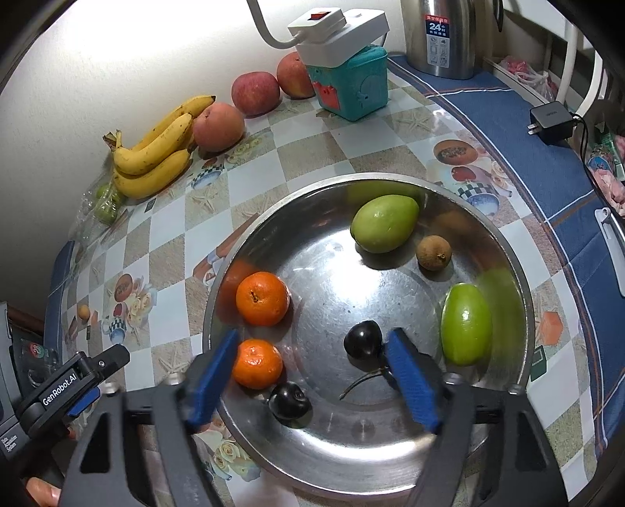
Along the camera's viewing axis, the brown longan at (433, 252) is 15 centimeters out.
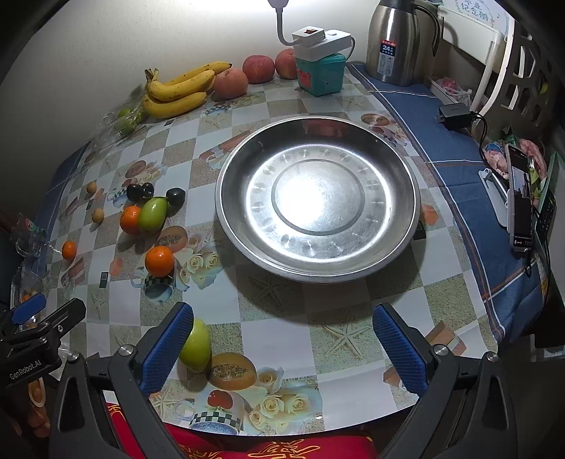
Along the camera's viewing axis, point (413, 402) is 14 centimeters out.
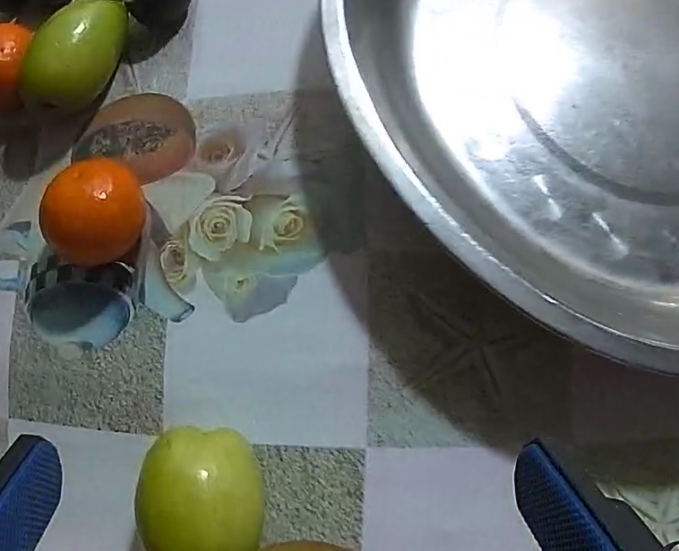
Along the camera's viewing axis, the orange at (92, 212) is 16 centimeters out.
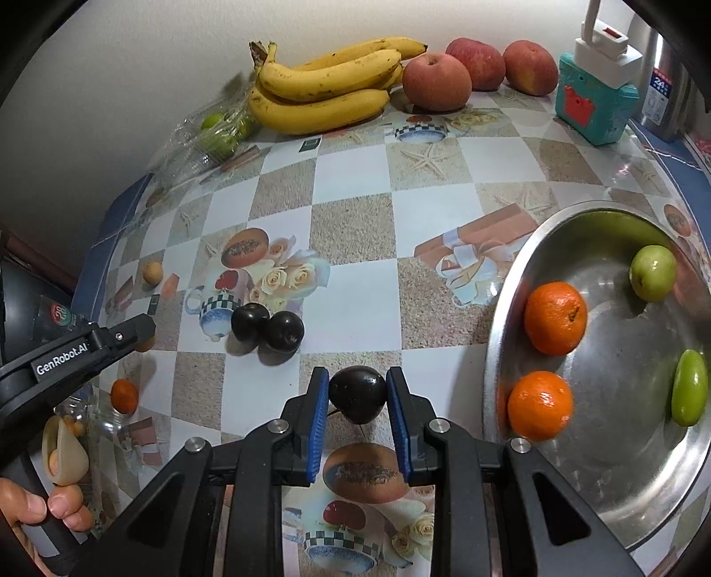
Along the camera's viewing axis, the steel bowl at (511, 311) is 12 centimeters out.
